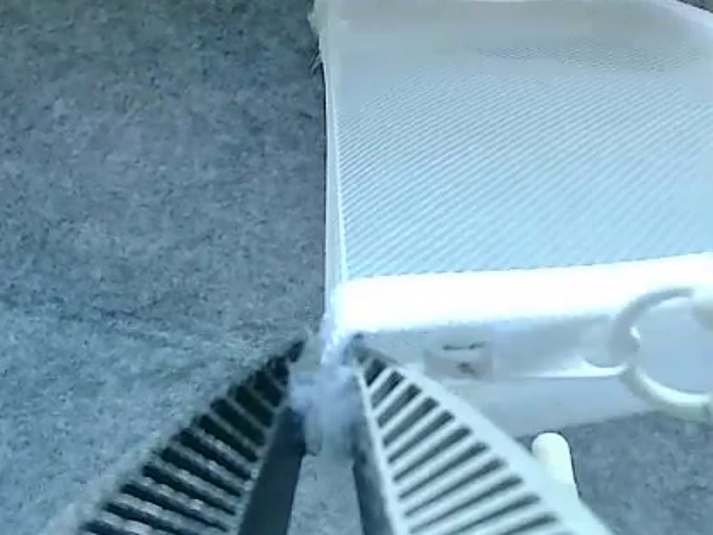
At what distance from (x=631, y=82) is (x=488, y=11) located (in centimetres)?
6.2

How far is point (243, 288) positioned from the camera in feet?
0.862

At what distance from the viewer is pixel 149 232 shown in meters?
0.273

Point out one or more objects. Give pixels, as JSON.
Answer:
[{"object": "white mesh pouch", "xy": [536, 154]}]

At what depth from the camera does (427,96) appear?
286 millimetres

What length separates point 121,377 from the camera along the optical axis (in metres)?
0.254

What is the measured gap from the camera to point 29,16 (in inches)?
12.49

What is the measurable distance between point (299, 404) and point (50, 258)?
0.191m

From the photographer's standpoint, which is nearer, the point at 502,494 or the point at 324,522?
the point at 502,494

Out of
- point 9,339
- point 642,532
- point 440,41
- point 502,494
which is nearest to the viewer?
point 502,494

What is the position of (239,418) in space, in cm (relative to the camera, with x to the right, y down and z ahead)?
(-1.6, 2.1, 10.7)

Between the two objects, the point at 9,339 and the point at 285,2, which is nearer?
the point at 9,339

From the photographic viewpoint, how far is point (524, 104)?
28.1 cm

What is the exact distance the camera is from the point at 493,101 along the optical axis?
0.927 feet

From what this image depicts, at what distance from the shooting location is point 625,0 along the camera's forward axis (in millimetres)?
298

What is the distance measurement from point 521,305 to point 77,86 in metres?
0.238

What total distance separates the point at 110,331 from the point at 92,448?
3.9 cm

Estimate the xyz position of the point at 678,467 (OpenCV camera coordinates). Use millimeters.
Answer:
(95, 59, 232)
